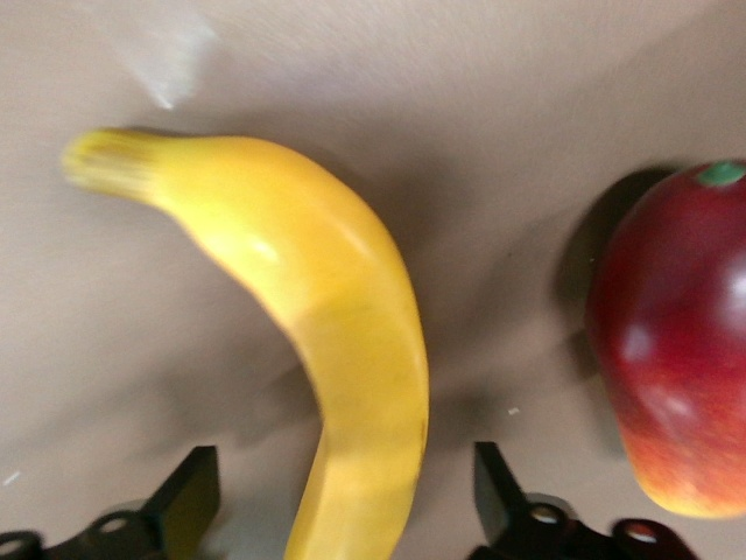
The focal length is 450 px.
To reach the horizontal middle of the picture, the apple at (667, 296) must slide left.
Relative to the apple at (667, 296), the banana at (265, 210) is, in the camera's directions, 10 centimetres to the left, 2 centimetres up and 1 centimetre back.
